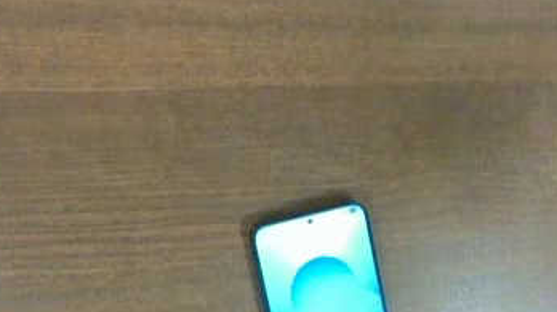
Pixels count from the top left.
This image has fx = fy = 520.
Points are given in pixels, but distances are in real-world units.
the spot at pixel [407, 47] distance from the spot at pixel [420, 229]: 12cm.
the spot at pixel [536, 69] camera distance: 37cm.
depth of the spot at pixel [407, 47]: 35cm.
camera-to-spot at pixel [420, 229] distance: 34cm.
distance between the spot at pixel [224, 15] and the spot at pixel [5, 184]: 16cm.
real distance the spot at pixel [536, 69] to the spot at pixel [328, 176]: 18cm.
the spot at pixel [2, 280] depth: 28cm.
